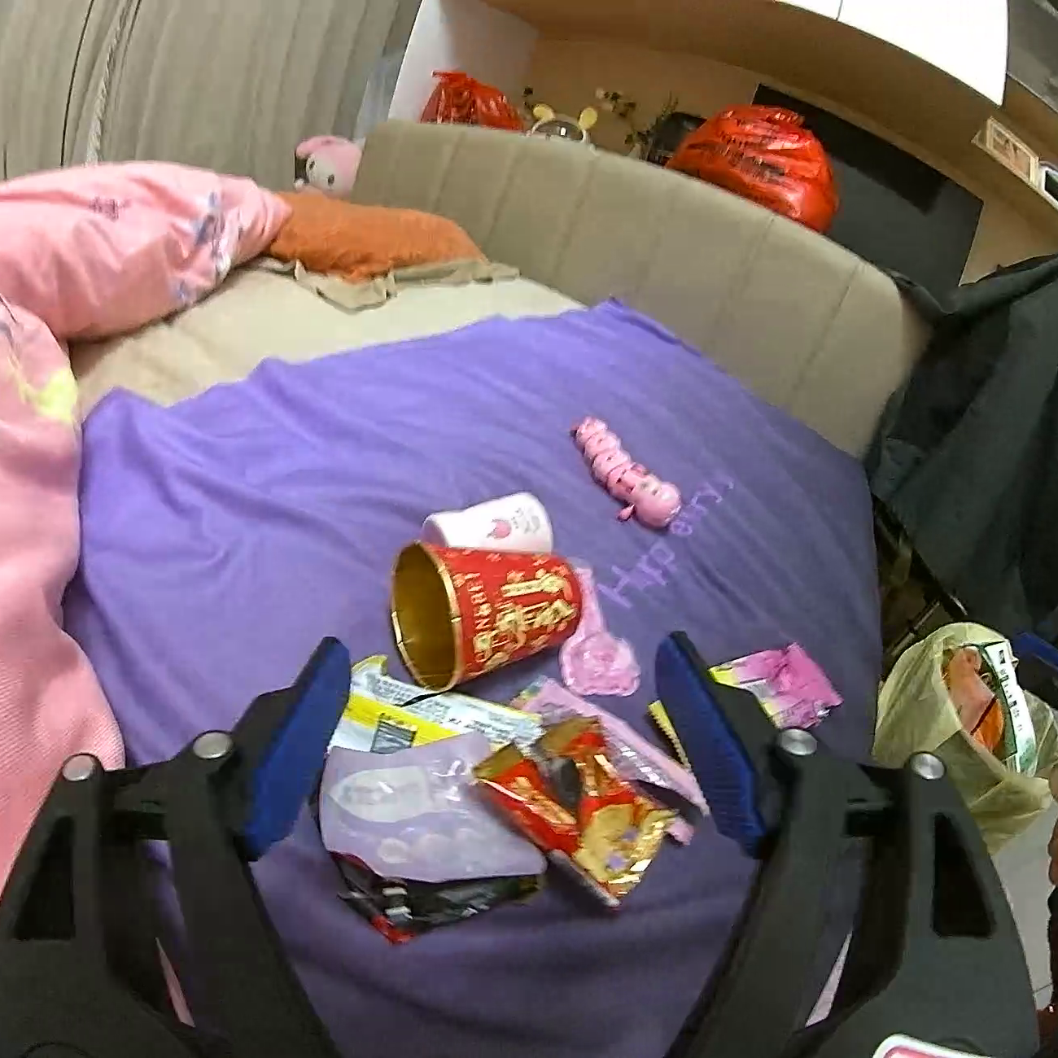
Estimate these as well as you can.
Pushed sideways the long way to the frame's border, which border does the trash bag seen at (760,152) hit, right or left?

Left.

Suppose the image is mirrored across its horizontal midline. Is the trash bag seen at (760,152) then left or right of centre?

Right.

